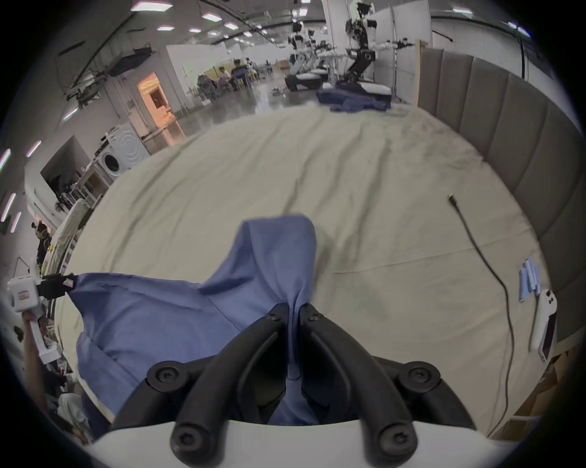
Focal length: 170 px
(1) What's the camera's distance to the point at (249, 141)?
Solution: Roughly 48.6 centimeters
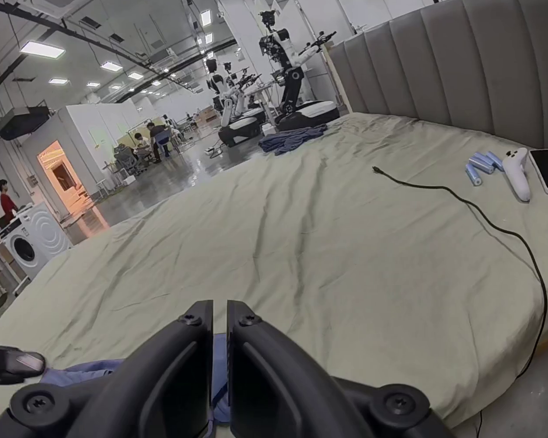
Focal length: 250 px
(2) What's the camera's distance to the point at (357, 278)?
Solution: Roughly 36.2 centimeters
